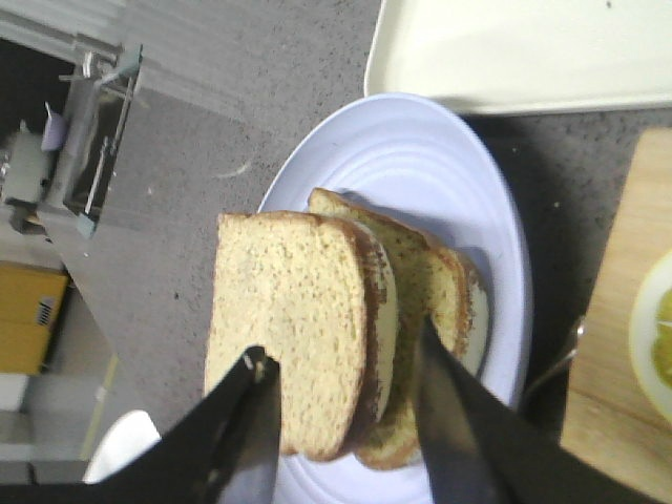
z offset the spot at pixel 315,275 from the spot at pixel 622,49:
5.0 cm
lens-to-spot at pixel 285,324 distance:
23.9 cm
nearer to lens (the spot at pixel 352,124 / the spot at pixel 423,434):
the spot at pixel 423,434
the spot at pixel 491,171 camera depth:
18.3 cm
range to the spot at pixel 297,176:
31.3 cm
